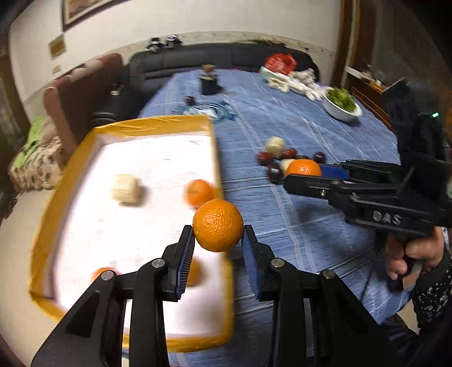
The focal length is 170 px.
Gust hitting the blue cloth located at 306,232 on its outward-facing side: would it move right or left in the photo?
Left
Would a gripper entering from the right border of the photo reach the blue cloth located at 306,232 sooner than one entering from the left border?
Yes
